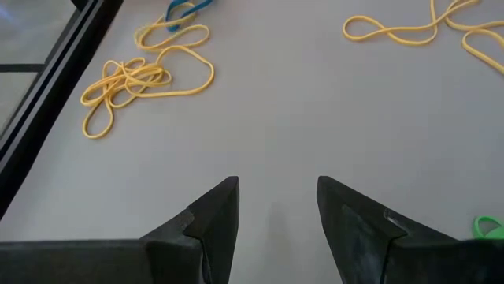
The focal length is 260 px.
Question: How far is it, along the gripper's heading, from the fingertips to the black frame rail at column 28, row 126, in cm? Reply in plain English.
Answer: The black frame rail at column 28, row 126 lies ahead of the gripper tips, along the gripper axis, by 11.0 centimeters.

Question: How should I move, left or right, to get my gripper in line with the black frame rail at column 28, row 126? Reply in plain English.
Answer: To line up with the black frame rail at column 28, row 126, the gripper must shift left.

